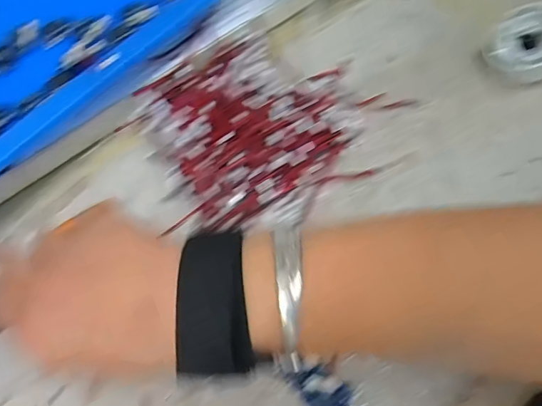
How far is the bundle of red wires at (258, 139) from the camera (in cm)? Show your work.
Edge pixels: (199, 221), (417, 102)
Physical size ≈ 18.6 cm
Apparent size = sqrt((417 - 199)^2 + (221 - 102)^2) = 248 px
Focal length ≈ 460 px
Distance = focal length * physical size / apparent size = 460 * 18.6 / 248 = 34.5 cm
